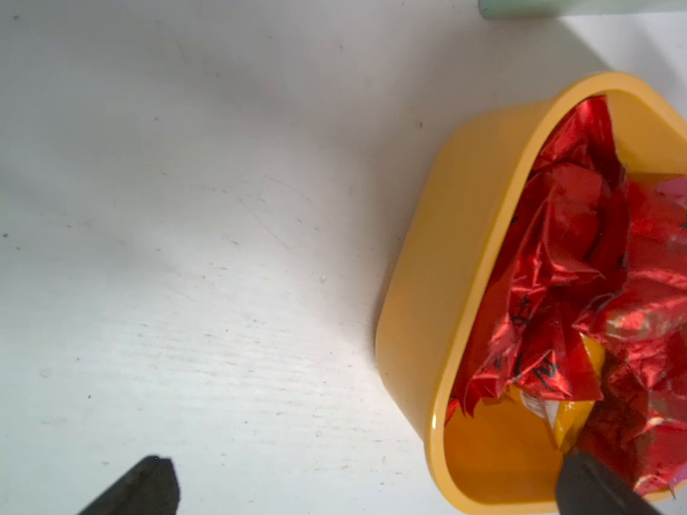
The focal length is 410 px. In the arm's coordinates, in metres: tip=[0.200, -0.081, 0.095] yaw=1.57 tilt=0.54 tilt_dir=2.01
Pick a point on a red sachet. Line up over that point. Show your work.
Red sachet: pixel (556, 273)
Where the gripper would land: (273, 326)
Gap right in the image ≈ 0.072 m
Gap up in the image ≈ 0.032 m
Image right, in the arm's axes = (cos(yaw), sin(yaw)) = (cos(1.57), sin(1.57)) = (0.001, 1.000)
Image up, in the arm's axes = (-sin(yaw), cos(yaw)) = (-1.000, 0.001)
Move = gap right * image right + gap up * image up = 0.072 * (0.001, 1.000) + 0.032 * (-1.000, 0.001) = (-0.032, 0.072) m
Target = tip + move = (0.200, -0.081) + (-0.032, 0.072) = (0.168, -0.009) m
Distance to move = sqrt((-0.032)^2 + 0.072^2) = 0.079 m
Lined up to begin with (within 0.02 m)? 0.079 >= 0.02, so no
